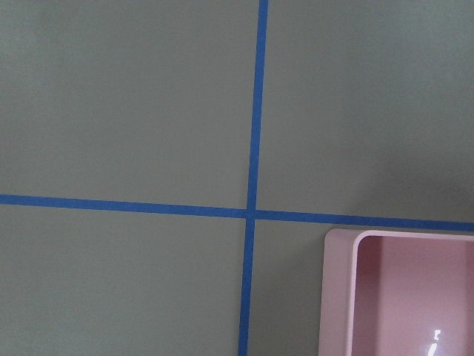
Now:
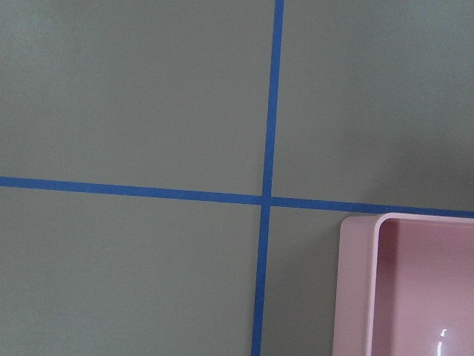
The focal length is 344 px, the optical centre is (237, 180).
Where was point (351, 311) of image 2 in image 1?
[333, 326]
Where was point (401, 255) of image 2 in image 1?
[385, 266]
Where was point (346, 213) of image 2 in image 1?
[330, 226]
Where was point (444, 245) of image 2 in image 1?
[429, 256]
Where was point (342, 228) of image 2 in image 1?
[326, 242]
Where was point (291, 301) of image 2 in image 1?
[276, 313]
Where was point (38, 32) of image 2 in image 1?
[20, 48]
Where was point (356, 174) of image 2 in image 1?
[341, 186]
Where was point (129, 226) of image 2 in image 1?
[115, 241]
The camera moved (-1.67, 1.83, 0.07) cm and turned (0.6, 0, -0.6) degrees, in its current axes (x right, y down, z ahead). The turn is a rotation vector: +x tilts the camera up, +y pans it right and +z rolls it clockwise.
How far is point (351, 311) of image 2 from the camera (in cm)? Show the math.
In image 1: (333, 326)
Lens distortion: small
Corrected for the turn = (333, 326) rotated by (-0.6, 0, 0.6) degrees = (332, 331)
Shift in y = 331 - 311 = 20 px
Pixels from centre = 331 - 180 = 151 px
Depth = (focal length * move down - pixels from centre * move ahead) / shift = (344 * 1.83 - 151 * 0.07) / 20 = (629.52 - 10.57) / 20 = 618.95 / 20 = 30.9 cm
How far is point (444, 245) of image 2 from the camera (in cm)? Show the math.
In image 1: (429, 256)
Lens distortion: small
Corrected for the turn = (429, 256) rotated by (-0.6, 0, 0.6) degrees = (429, 262)
Shift in y = 262 - 245 = 17 px
Pixels from centre = 262 - 180 = 82 px
Depth = (focal length * move down - pixels from centre * move ahead) / shift = (344 * 1.83 - 82 * 0.07) / 17 = (629.52 - 5.74) / 17 = 623.78 / 17 = 36.7 cm
